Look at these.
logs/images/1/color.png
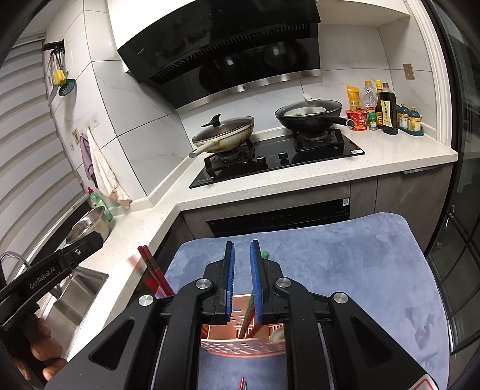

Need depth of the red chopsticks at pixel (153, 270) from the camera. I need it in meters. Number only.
0.229
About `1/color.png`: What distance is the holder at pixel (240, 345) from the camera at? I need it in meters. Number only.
0.193
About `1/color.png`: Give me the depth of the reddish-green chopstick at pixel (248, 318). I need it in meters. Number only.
0.232
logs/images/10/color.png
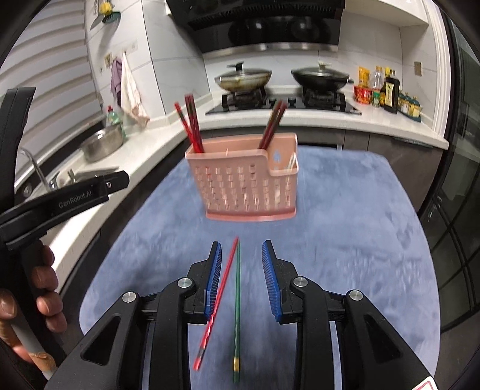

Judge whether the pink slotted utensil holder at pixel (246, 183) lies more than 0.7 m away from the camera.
No.
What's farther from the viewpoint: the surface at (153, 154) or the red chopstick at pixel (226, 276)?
surface at (153, 154)
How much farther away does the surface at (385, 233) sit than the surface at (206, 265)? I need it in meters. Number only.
0.189
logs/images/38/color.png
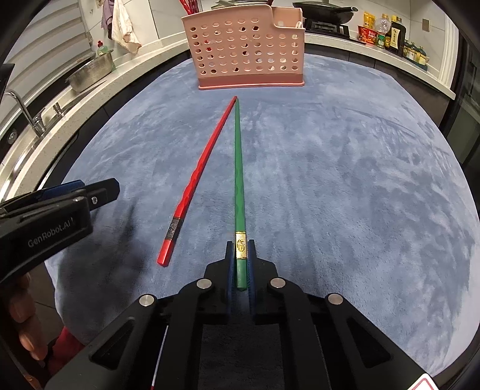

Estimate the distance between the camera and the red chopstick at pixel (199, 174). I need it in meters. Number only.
0.169
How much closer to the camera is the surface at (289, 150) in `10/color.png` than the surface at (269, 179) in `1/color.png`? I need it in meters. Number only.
0.337
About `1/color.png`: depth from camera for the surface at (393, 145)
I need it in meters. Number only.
0.583
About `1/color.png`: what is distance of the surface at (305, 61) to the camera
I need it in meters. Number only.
0.724
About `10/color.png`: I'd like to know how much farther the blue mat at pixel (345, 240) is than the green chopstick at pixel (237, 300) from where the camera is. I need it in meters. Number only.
0.045
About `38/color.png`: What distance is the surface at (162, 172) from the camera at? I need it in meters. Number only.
0.181
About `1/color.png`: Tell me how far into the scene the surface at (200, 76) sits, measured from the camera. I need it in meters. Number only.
0.814
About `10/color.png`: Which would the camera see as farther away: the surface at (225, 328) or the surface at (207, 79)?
surface at (207, 79)
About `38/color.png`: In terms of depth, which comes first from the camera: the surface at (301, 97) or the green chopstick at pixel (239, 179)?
green chopstick at pixel (239, 179)
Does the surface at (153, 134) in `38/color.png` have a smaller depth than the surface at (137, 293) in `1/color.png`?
Yes.
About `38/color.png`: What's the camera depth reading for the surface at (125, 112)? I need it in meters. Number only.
0.304
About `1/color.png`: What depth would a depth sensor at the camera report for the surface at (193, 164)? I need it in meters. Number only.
1.139
